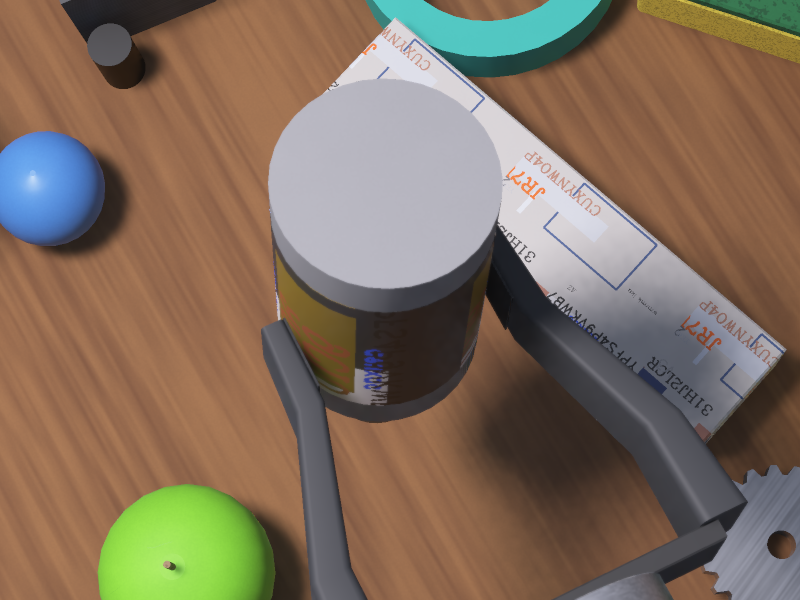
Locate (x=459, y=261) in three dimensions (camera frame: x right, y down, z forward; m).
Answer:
(0.015, -0.010, 0.486)

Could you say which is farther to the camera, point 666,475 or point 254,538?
point 254,538

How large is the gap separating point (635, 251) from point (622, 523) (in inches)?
3.92

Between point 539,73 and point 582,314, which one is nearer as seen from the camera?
point 582,314

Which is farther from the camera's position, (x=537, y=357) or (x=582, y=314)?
(x=582, y=314)

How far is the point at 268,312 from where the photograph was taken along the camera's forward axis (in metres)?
0.73

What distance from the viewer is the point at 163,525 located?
66.4 centimetres

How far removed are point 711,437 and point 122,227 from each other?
235 mm

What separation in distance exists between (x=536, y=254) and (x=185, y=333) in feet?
0.45

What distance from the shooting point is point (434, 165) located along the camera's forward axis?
49.6cm

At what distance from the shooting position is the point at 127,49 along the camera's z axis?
28.71 inches

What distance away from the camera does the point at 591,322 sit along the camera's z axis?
0.69 metres

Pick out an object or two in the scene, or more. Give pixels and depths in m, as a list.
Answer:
- cap (116, 56): 0.729 m
- bottle (384, 242): 0.488 m

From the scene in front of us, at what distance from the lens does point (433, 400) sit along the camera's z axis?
57.0cm

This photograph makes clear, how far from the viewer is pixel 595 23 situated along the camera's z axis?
743mm

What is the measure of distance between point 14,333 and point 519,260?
260mm

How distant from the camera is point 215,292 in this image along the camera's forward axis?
73.6cm

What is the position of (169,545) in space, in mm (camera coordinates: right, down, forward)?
(-78, 83, 660)
